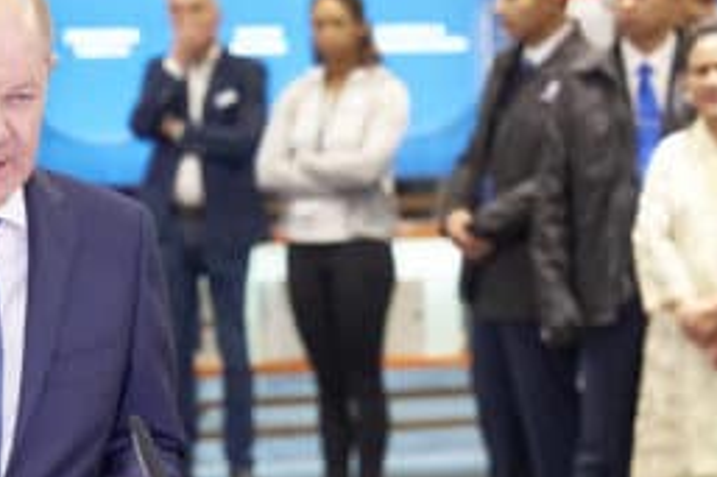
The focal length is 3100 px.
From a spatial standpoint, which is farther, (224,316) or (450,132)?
(450,132)

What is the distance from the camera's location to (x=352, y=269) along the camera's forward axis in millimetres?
10096

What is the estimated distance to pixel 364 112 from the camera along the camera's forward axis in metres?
10.1

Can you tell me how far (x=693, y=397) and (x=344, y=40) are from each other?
2595 mm

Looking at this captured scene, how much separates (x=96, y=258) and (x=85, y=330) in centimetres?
8

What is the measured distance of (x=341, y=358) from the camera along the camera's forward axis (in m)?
10.2

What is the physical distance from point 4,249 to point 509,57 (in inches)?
227

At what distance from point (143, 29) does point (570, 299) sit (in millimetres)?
4811

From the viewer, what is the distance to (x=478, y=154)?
883cm

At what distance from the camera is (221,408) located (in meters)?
12.0

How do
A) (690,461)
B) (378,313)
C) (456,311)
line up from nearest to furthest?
(690,461) < (378,313) < (456,311)

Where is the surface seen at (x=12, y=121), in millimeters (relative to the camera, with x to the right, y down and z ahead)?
(-329, -111, 2975)

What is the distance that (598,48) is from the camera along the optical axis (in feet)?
28.2

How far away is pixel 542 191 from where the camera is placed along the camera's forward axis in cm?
843

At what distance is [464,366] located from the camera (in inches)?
512

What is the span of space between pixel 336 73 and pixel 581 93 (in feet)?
6.09

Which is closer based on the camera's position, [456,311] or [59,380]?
[59,380]

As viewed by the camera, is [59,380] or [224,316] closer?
[59,380]

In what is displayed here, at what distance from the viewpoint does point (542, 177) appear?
8.43 m

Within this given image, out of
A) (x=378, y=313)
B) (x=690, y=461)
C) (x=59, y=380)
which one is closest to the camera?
(x=59, y=380)

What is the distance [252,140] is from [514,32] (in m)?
2.25

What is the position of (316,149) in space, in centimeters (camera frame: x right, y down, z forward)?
(-14, -29, 1007)

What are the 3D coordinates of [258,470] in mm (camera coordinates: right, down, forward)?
(-405, 934, 12512)
